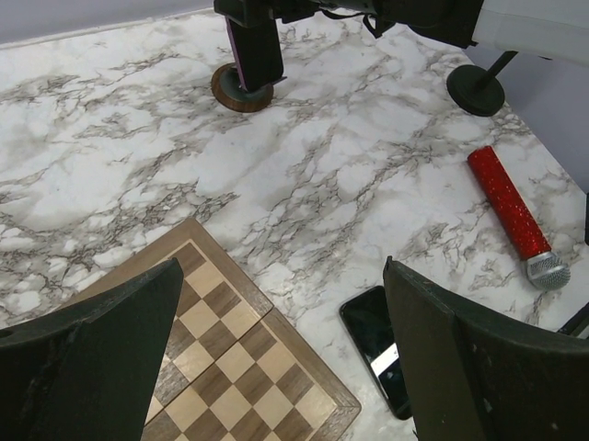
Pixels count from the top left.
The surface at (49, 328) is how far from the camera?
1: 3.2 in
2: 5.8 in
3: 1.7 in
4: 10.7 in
1

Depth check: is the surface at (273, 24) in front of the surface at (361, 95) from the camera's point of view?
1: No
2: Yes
2

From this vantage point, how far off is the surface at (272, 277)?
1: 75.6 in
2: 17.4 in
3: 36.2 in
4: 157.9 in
2

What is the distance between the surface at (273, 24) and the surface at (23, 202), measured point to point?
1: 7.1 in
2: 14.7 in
2

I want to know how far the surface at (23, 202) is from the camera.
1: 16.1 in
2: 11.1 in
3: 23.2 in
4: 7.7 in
1

